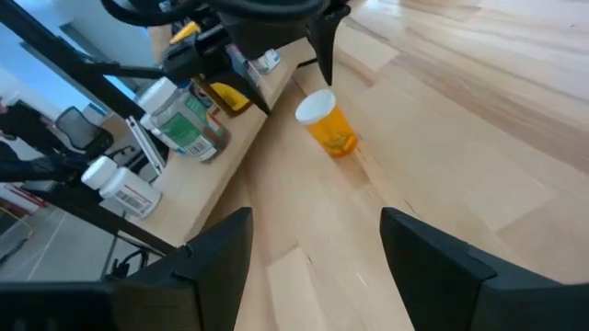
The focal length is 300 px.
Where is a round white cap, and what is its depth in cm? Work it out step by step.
Pixel: (101, 170)
Edge pixels: (87, 185), (111, 160)
Size in the image = √((111 - 87)² + (185 - 160)²) = 35 px
True size ≈ 4.3 cm
Depth = focal length · true size / size in the image = 300 · 4.3 / 35 = 36.9 cm
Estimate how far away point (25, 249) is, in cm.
404.4
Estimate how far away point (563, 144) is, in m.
0.209
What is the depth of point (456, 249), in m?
0.072
